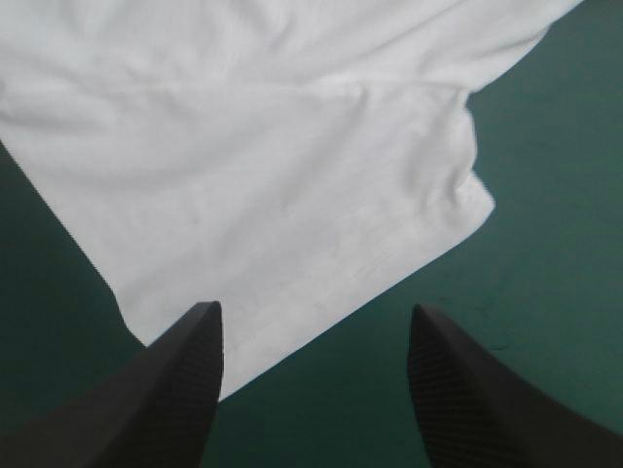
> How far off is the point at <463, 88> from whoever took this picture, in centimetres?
22.8
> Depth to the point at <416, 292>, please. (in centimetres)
24.4
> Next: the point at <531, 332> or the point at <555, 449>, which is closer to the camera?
point at <555, 449>
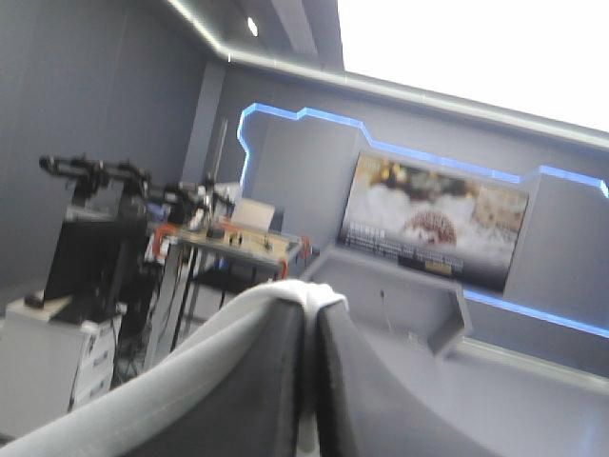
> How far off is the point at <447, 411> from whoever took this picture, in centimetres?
357.3
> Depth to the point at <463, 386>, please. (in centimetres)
419.6
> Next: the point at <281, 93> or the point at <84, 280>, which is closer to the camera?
point at <84, 280>
